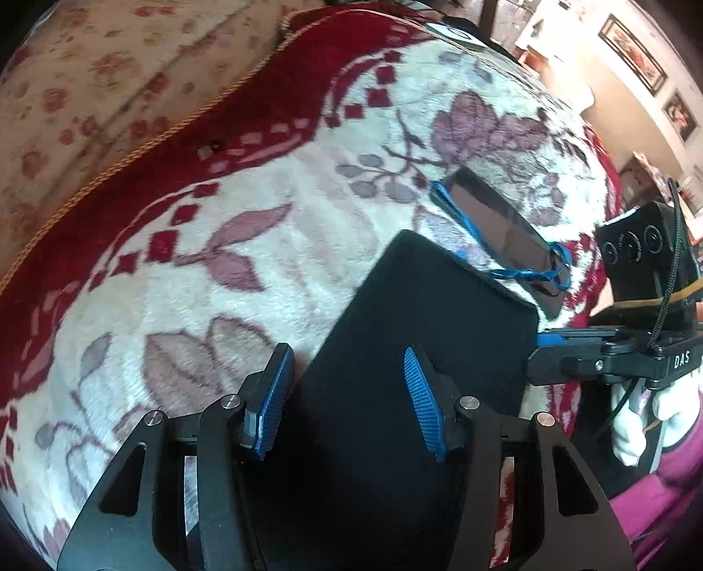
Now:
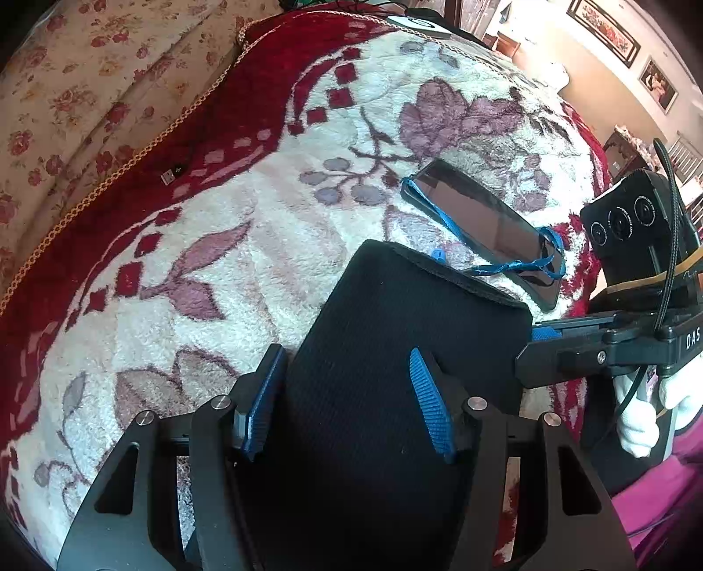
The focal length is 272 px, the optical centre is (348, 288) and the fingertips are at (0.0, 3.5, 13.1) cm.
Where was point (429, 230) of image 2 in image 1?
[454, 232]
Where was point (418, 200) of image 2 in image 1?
[445, 203]
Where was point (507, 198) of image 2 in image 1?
[524, 211]
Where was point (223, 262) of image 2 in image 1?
[264, 238]
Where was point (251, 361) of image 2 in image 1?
[287, 332]
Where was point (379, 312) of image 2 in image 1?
[410, 299]
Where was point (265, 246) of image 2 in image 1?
[304, 228]
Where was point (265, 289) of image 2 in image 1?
[304, 267]
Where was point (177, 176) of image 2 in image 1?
[214, 153]
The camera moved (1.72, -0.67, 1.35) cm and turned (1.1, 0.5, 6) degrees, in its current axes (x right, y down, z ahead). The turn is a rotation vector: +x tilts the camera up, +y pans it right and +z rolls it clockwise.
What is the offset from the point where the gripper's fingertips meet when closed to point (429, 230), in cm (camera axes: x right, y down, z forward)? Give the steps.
In image 1: (454, 232)
Lens distortion: too large to triangulate
Depth: about 18.6 cm
Right of the camera: about 5.9 cm
Down from the camera: about -4.1 cm
Offset = (right, down, depth) - fingertips = (5.9, -4.1, 18.6) - (0.0, 3.5, 13.1) = (5.9, -7.6, 5.5) cm
Between the fingers? no
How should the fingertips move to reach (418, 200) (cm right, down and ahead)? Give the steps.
In image 1: (445, 203)
Lens distortion: too large to triangulate
Depth: about 20.3 cm
Right of the camera: about 5.6 cm
Down from the camera: about -7.0 cm
Offset = (right, down, depth) - fingertips = (5.6, -7.0, 20.3) - (0.0, 3.5, 13.1) = (5.6, -10.5, 7.2) cm
Between the fingers? no
